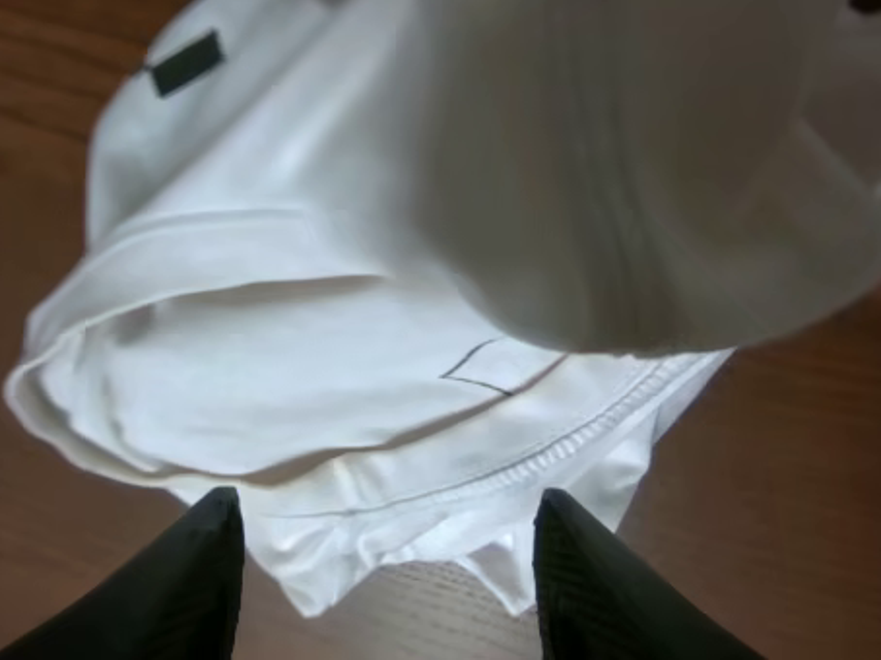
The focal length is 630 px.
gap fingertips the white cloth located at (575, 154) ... 10.5 centimeters.
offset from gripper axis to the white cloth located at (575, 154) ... 4.5 centimeters right, then 4.1 centimeters up.
